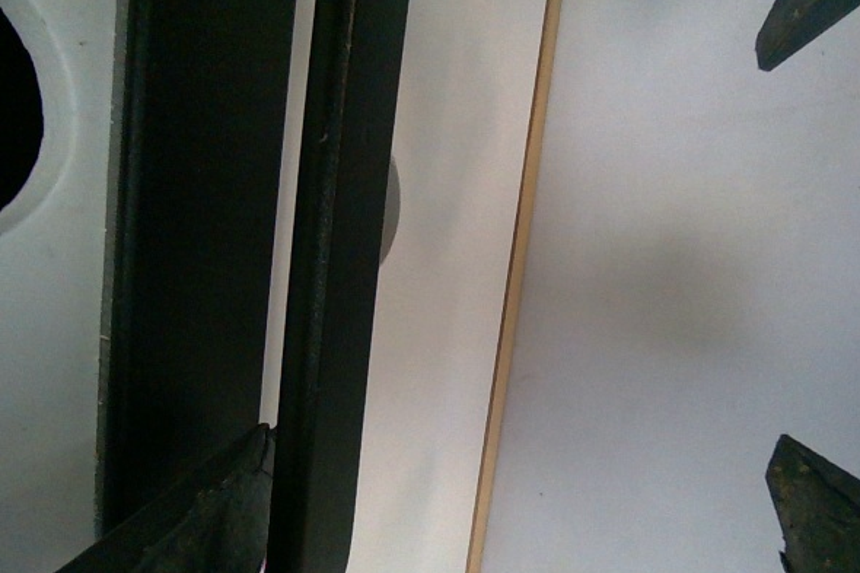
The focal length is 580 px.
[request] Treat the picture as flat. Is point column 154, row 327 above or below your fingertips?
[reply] Above
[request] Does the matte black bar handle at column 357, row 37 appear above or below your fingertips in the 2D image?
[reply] Above
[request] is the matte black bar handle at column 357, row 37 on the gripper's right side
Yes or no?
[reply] No
